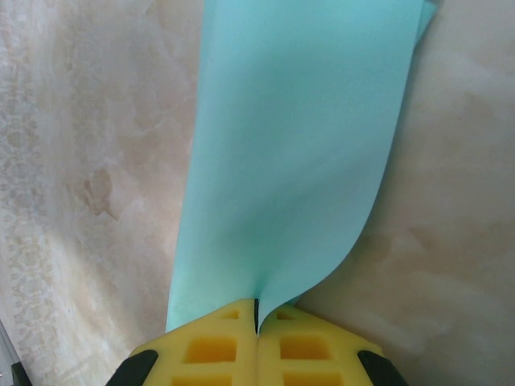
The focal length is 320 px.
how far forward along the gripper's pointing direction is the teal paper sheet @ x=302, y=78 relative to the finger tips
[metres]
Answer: 0.005
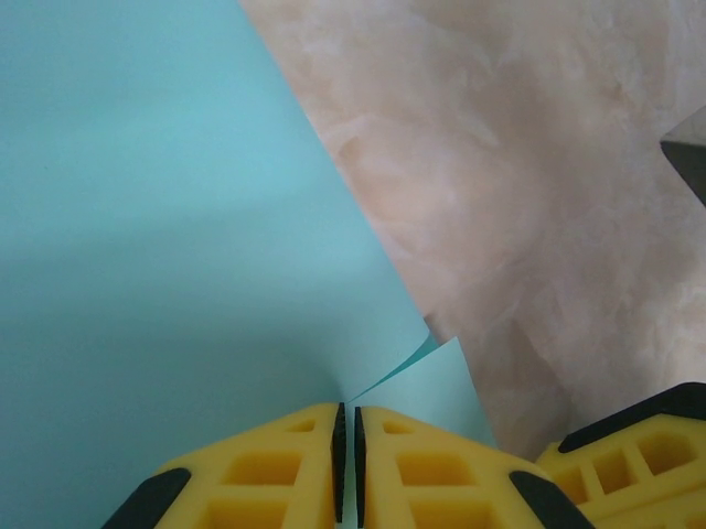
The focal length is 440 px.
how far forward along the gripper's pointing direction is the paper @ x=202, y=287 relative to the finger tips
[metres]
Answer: 0.008
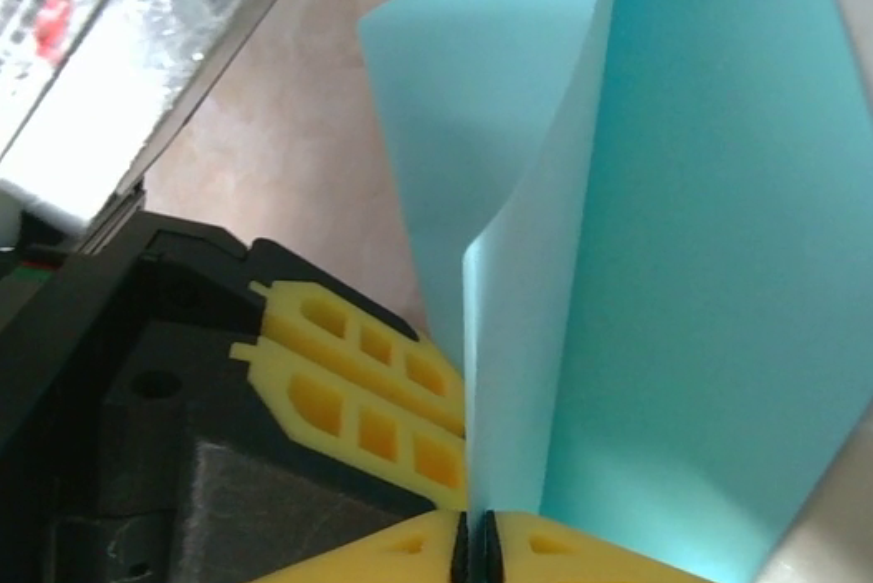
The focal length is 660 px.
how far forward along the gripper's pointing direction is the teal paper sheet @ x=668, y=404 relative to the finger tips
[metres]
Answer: 0.025
